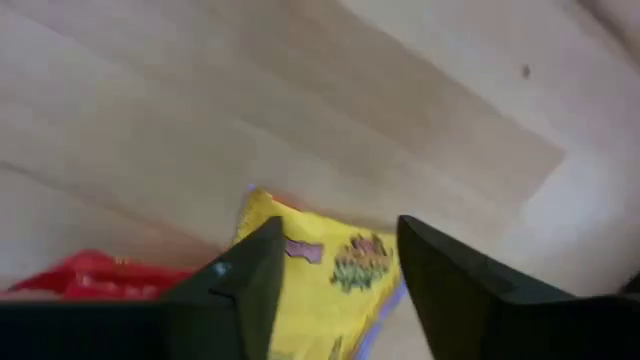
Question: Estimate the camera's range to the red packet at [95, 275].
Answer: ~10.1 centimeters

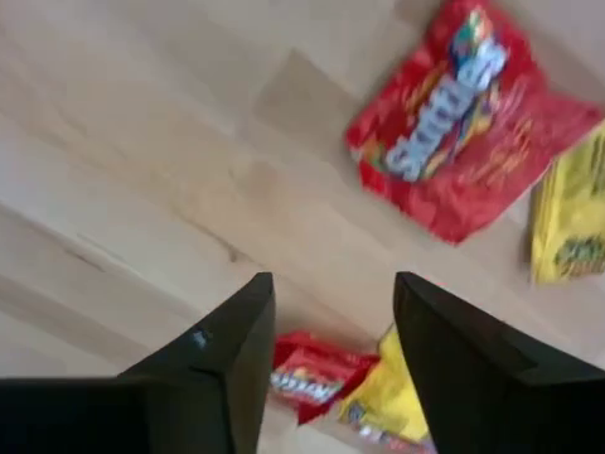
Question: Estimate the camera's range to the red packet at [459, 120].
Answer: ~14.8 centimeters

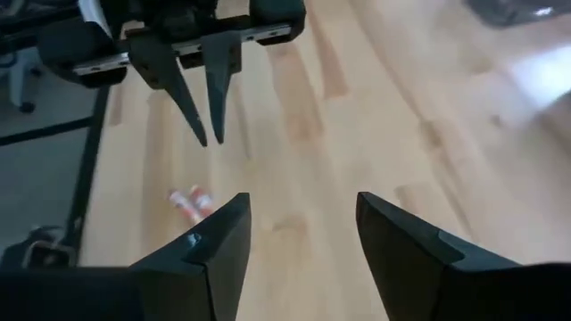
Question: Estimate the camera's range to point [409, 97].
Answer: ~32.7 centimeters

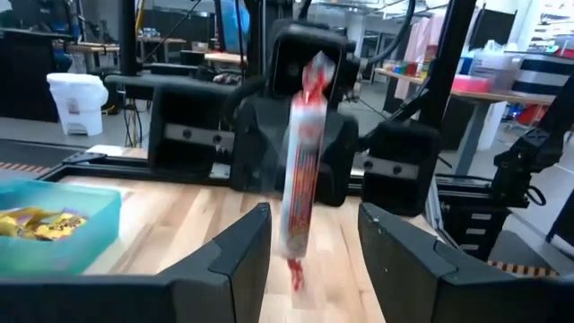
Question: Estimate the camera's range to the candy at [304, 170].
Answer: ~11.2 centimeters

